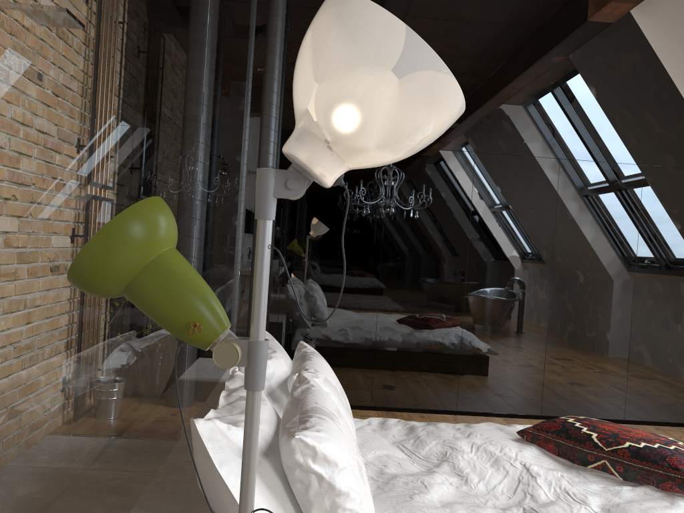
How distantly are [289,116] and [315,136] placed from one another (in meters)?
3.72

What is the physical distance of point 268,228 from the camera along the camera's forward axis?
87 centimetres

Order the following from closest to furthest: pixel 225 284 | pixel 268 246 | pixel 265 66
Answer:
pixel 268 246
pixel 225 284
pixel 265 66

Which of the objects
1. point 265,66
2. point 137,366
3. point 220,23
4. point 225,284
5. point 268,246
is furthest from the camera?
point 265,66

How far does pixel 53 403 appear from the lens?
1021mm

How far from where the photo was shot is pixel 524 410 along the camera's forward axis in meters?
4.57

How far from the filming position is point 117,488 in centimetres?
142

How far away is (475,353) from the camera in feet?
14.9

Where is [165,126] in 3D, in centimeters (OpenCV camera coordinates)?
(-49, -36, 164)

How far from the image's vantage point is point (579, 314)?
4.57 m

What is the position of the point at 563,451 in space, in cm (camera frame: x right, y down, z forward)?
(93, 82, 249)

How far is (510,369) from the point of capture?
4559 mm

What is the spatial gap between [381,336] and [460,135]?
5.37 ft

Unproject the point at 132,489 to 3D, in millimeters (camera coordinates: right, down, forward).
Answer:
(-548, 611, 1549)

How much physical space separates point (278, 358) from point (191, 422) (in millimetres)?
1096

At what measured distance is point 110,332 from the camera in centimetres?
129

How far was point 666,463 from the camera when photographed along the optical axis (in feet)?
7.28

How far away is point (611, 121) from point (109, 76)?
14.0ft

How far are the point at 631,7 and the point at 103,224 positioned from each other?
433 centimetres

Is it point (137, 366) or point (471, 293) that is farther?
point (471, 293)

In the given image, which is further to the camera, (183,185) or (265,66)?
(265,66)

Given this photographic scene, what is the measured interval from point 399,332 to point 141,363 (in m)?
3.12

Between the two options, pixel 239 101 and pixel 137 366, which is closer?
pixel 137 366
